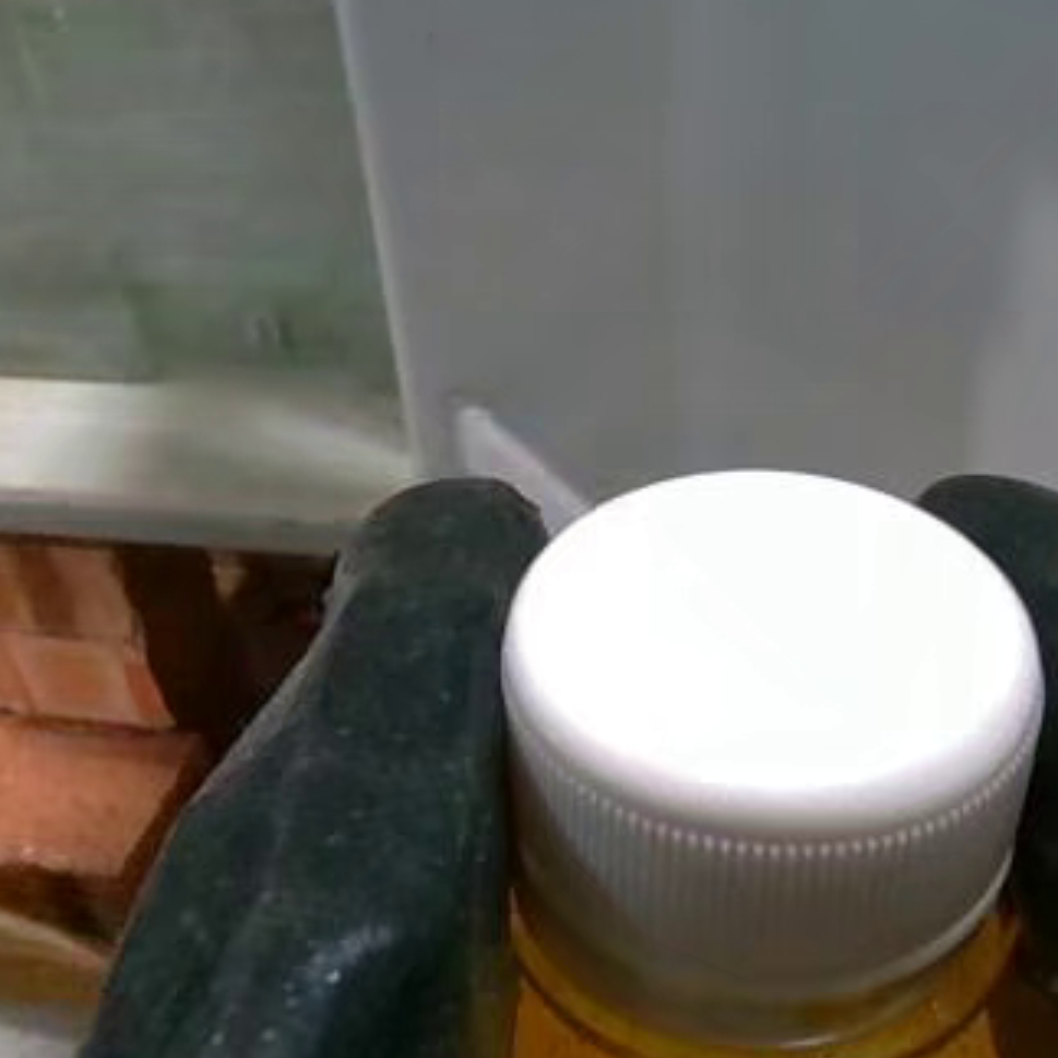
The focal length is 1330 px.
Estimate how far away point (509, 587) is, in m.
0.077
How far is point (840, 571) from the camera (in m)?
0.073
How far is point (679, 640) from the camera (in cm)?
6.8
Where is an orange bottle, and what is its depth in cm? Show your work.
Position in the image: (774, 679)
Edge pixels: (522, 863), (1007, 863)
Size in the image = 1007 - 522 = 485 px
Physical size ≈ 2.5 cm
Distance from the camera = focal length · physical size / size in the image = 1330 · 2.5 / 485 = 6.9 cm
